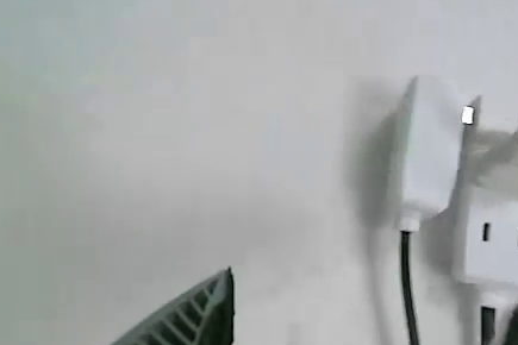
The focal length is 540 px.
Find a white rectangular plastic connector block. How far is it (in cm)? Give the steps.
Location: (426, 120)
Edge pixels: (421, 219), (432, 78)
Apparent size = sqrt((432 - 421)**2 + (219 - 78)**2) = 141 px
Real size ~ 4.7 cm
Distance from the camera = focal length * real size / apparent size = 540 * 4.7 / 141 = 18.0 cm
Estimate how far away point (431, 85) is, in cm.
18.2
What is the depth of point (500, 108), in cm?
19.7
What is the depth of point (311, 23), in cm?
20.3
